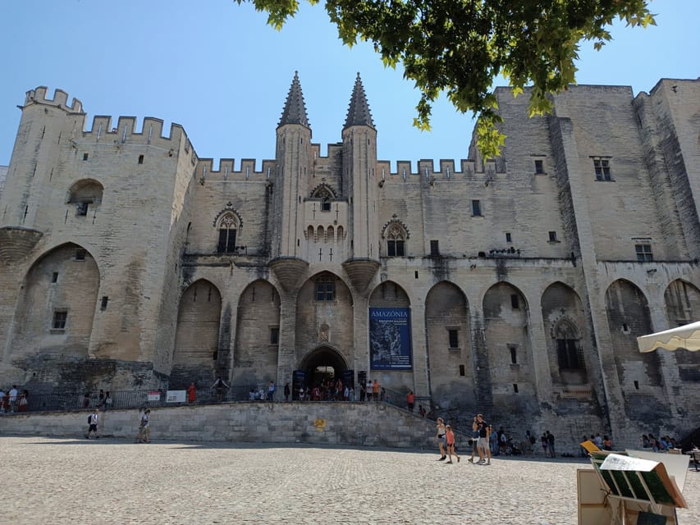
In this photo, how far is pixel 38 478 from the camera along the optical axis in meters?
7.99

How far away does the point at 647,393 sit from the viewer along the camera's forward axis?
2456cm

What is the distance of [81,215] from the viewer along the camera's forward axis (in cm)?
2420

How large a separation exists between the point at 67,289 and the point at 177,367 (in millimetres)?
6321

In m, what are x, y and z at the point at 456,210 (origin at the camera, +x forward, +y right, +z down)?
(28.38, 6.13, -2.99)

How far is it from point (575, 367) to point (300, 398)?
14.3 m

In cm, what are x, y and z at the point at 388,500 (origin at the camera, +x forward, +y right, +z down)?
(698, 54, 337)

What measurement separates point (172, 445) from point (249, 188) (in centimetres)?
1589

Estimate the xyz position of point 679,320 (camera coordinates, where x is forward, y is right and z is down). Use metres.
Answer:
(26.19, 17.50, 3.07)

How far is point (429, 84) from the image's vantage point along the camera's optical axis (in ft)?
22.6

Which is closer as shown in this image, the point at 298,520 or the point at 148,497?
the point at 298,520

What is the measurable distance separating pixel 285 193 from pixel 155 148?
7133 mm

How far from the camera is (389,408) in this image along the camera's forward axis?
19891 mm

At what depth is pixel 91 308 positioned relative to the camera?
23.2 metres

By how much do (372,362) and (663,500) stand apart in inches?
829

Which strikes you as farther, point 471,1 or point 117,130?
point 117,130

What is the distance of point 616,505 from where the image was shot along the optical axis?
4.62m

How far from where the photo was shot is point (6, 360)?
71.2ft

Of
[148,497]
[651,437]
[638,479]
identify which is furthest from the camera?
[651,437]

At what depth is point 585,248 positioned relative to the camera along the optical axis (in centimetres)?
2647

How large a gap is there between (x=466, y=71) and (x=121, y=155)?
76.2 ft

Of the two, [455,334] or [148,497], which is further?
[455,334]

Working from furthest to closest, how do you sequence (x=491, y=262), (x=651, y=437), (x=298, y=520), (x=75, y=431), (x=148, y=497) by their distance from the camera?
1. (x=491, y=262)
2. (x=651, y=437)
3. (x=75, y=431)
4. (x=148, y=497)
5. (x=298, y=520)
